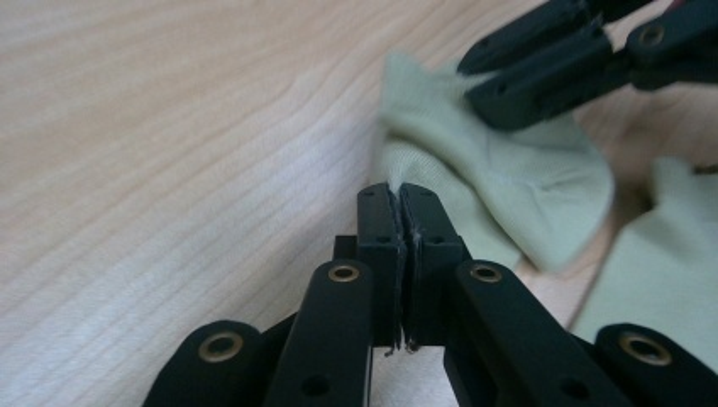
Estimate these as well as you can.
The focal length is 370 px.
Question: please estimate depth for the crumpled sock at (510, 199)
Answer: The camera is 118 millimeters from the crumpled sock at (510, 199).

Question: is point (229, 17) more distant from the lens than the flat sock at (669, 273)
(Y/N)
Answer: Y

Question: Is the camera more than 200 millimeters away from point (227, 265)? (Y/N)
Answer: N

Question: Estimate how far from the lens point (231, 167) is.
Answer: 132 millimeters.

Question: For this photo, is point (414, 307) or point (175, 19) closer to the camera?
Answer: It looks like point (414, 307) is nearer.

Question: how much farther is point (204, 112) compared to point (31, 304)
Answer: Estimated 40 millimeters.

